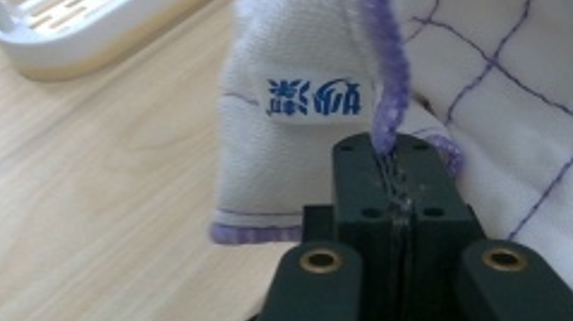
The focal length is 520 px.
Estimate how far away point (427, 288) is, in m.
0.08
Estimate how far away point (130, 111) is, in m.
0.25
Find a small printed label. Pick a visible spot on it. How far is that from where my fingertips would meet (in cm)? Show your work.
Where the fingertips would meet: pixel (382, 173), depth ~ 11.4 cm
Small printed label: pixel (305, 97), depth ~ 10.9 cm
Forward = object depth - fingertip depth = 10.9 - 11.4 = -0.5 cm
Right of the fingertips ~ -1.6 cm
Down from the fingertips ~ -1.6 cm
Distance = sqrt(forward**2 + right**2 + down**2) = sqrt((-0.5)**2 + (-1.6)**2 + (-1.6)**2) = 2.3 cm
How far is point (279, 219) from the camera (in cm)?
12.5
